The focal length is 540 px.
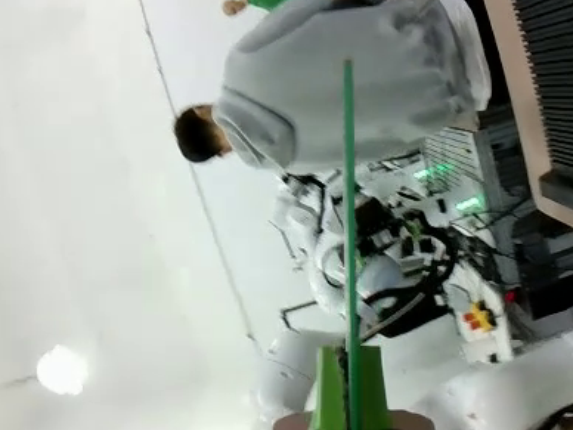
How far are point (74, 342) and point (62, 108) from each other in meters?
2.451

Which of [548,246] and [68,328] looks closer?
[548,246]

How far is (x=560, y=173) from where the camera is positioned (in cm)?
67.8

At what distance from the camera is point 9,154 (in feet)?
16.005

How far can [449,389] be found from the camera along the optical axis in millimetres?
777

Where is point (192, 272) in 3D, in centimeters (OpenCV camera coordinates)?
(-97.0, 58.6, 539.6)

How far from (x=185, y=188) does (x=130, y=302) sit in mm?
1336

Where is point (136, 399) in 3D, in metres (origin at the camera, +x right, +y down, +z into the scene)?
(-1.709, 2.044, 5.561)

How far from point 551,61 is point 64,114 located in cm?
503.1

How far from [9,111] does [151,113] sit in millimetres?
1492

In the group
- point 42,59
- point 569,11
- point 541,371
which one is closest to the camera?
point 569,11

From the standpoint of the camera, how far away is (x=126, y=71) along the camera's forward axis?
15.986ft

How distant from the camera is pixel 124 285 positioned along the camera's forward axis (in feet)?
17.452

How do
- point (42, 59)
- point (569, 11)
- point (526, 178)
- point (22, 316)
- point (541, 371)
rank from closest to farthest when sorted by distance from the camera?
point (569, 11) → point (541, 371) → point (526, 178) → point (42, 59) → point (22, 316)

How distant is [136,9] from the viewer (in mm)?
4751

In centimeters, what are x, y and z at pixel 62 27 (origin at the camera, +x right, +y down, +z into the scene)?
(-221.2, -182.9, 468.2)

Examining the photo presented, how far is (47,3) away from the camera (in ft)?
15.130

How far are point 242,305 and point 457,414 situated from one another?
16.111ft

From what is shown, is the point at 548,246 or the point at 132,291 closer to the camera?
the point at 548,246

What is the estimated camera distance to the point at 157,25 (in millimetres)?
4821

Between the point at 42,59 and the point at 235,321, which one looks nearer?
the point at 42,59

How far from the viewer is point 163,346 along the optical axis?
5515 millimetres

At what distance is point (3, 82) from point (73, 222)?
1608 mm
